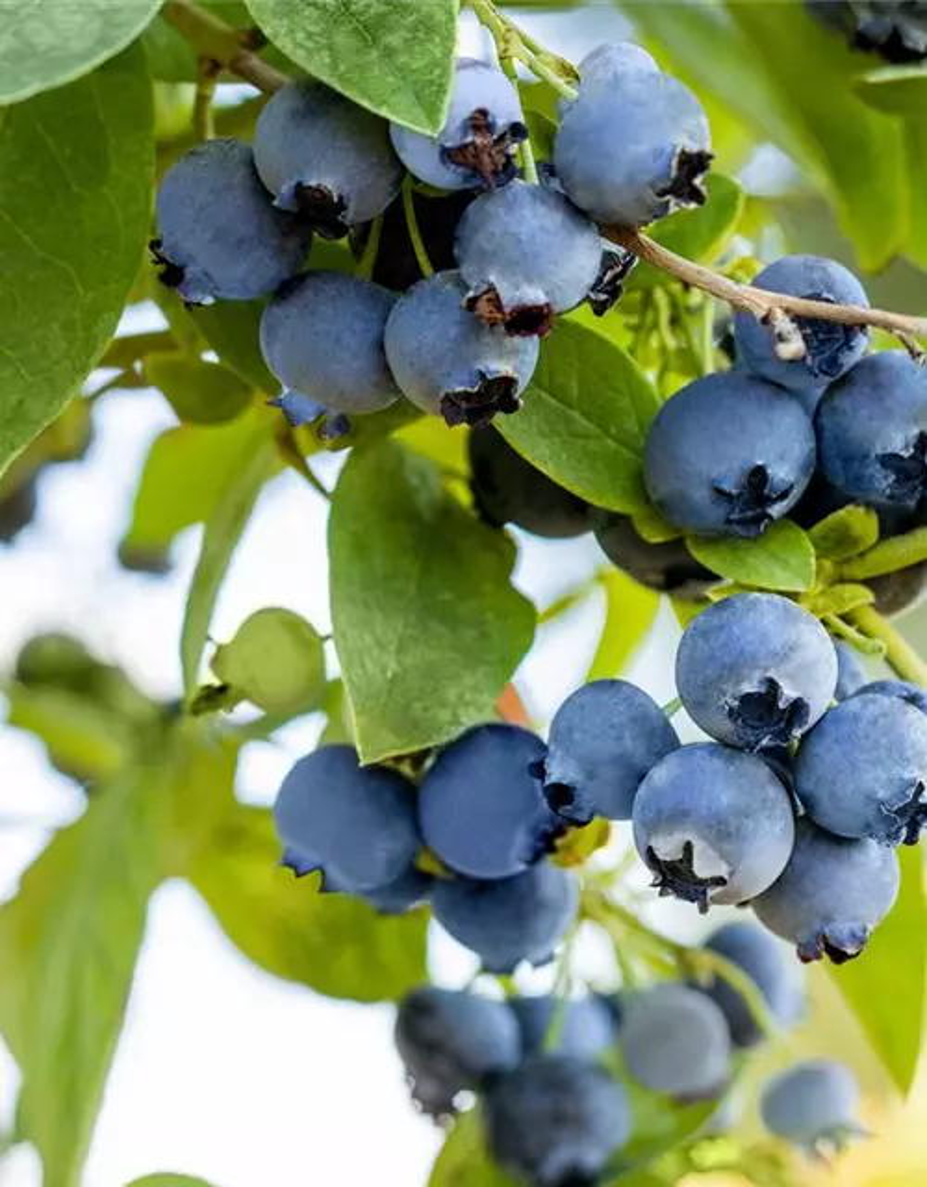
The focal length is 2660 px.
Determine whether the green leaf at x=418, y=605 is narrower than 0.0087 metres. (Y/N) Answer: N
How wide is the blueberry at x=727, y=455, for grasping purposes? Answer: approximately 0.015 metres
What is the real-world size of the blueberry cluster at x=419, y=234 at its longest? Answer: approximately 0.047 metres
